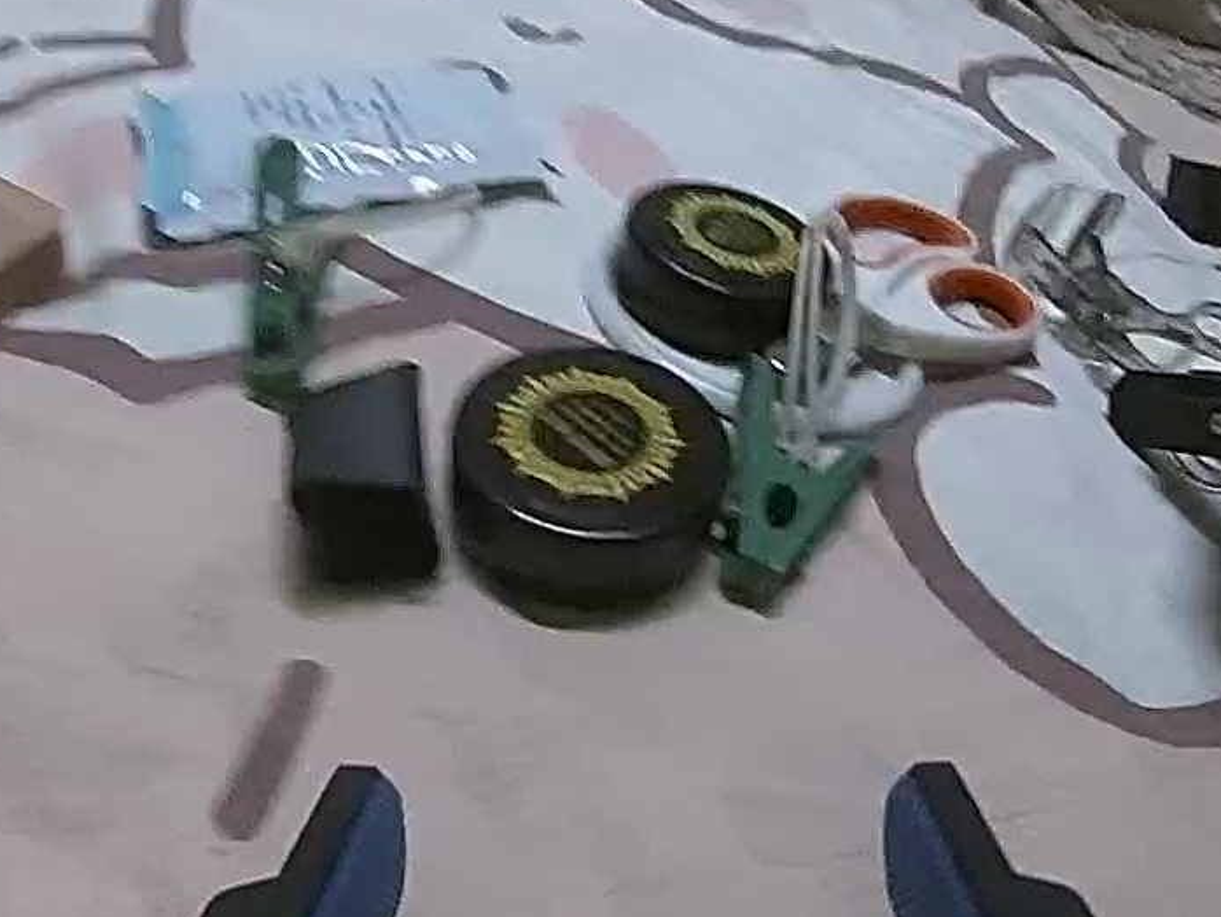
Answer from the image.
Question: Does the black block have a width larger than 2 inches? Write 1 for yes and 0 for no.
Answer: 0

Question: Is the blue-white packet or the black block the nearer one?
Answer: The black block.

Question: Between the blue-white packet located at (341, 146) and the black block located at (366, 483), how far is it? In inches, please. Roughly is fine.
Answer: Around 5 inches.

